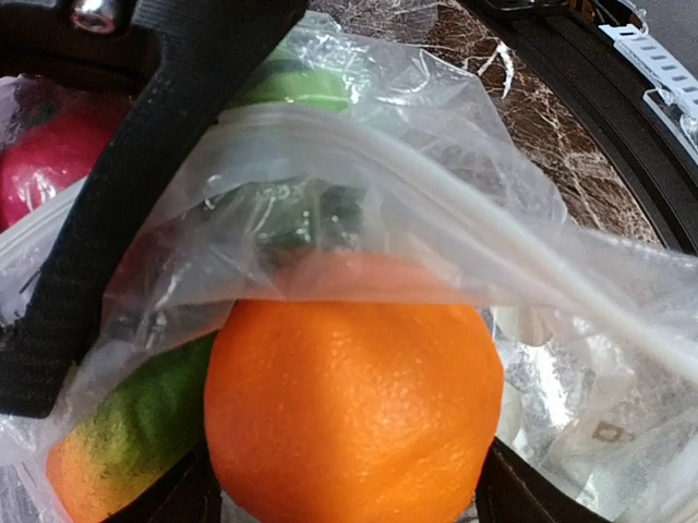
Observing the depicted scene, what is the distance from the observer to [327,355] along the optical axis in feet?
0.21

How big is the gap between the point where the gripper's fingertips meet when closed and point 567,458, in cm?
7.7

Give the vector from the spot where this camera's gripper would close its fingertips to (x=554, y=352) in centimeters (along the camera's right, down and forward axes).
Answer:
(7.4, -2.2, 2.3)

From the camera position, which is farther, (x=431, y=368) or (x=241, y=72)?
(x=431, y=368)

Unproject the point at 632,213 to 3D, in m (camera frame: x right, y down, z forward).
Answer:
(0.129, -0.022, 0.129)

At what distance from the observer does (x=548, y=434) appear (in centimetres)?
10.5

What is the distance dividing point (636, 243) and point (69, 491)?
22.2 cm

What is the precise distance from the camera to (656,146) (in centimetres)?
13.8

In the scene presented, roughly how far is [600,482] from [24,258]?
0.17 m

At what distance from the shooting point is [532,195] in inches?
5.48

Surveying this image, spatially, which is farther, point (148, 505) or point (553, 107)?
point (553, 107)

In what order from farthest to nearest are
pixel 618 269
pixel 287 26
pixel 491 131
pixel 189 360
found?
pixel 491 131
pixel 618 269
pixel 189 360
pixel 287 26

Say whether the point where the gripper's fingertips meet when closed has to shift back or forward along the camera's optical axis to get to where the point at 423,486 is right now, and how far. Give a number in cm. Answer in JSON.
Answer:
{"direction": "back", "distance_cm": 3.2}

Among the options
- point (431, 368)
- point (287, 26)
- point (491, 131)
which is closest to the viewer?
point (287, 26)

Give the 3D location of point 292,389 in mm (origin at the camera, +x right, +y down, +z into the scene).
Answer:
(-8, 22, 63)

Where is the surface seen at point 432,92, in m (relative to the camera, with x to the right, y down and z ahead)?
(0.047, -0.086, 0.171)

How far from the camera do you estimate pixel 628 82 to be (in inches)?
6.23

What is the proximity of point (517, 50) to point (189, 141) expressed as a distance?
22.2 cm

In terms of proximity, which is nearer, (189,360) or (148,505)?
(148,505)

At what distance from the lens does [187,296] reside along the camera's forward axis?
0.06 metres

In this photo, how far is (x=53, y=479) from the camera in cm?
7.4

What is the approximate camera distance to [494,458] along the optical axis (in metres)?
0.08

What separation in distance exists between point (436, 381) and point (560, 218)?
0.11 metres

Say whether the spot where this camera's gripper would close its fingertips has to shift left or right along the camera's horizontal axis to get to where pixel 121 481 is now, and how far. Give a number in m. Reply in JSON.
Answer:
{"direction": "left", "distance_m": 0.063}

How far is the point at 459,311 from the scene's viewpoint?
0.08m

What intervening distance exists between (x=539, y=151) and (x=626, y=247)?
0.195 ft
